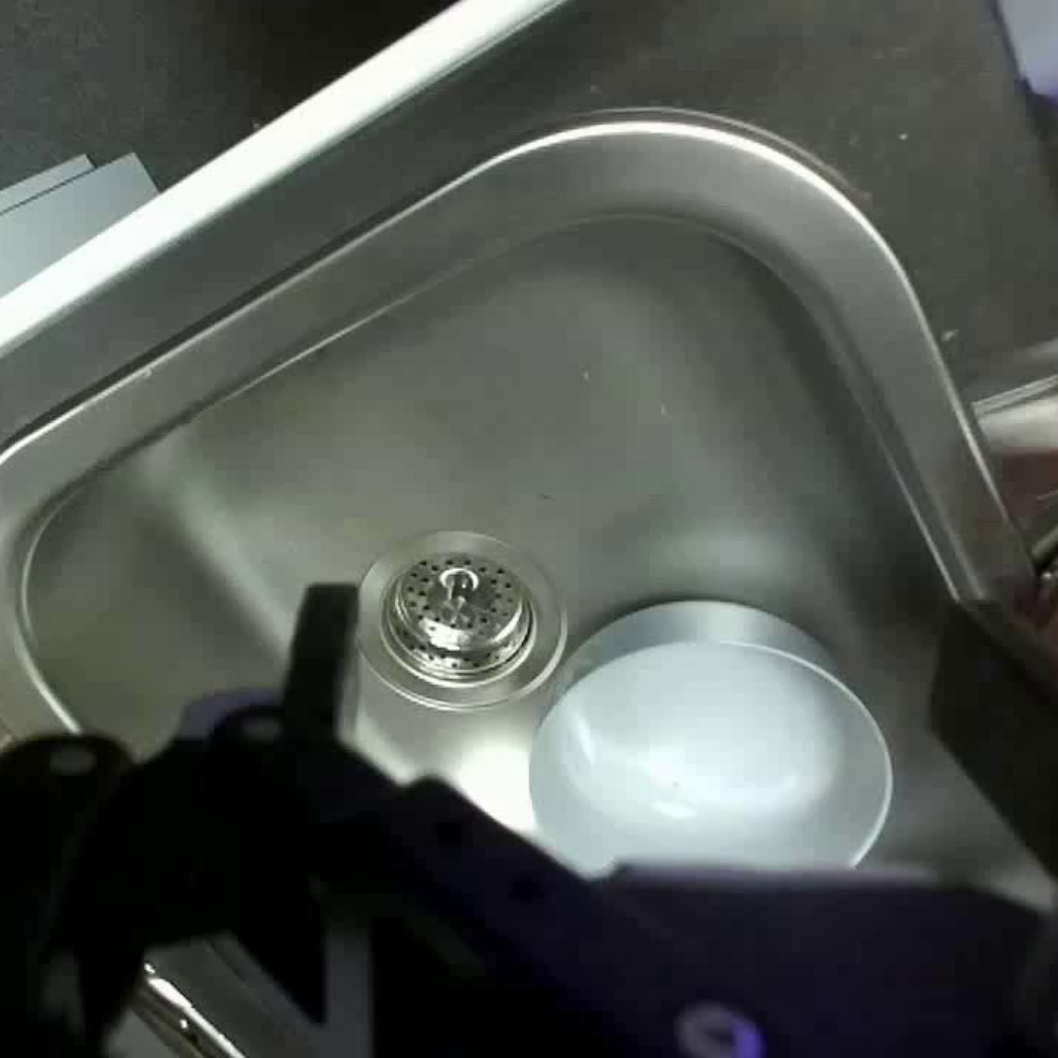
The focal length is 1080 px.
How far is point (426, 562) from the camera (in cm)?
57.0
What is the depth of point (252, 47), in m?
1.078
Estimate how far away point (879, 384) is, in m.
0.352
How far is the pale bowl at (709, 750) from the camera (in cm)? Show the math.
True span ~ 17.5 cm
Edge pixels: (534, 735), (883, 735)
Span in pixels = 883 - 534 = 349 px
Distance from the camera = focal length * true span / span in pixels = 1080 * 17.5 / 349 = 54.2 cm
